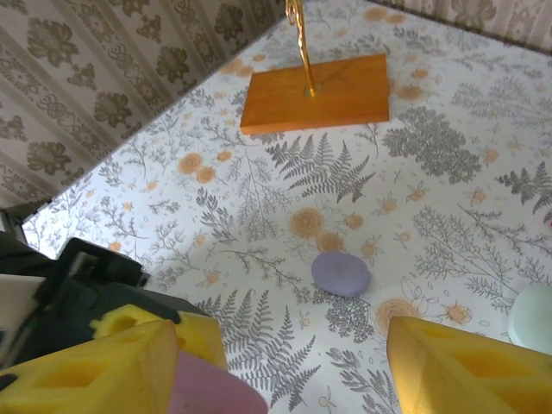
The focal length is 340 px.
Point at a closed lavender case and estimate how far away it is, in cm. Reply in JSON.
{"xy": [341, 273], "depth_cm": 33.9}
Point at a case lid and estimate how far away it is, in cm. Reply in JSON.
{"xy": [211, 388], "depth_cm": 11.6}
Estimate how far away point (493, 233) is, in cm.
34.3
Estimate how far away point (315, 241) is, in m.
0.393
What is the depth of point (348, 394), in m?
0.307
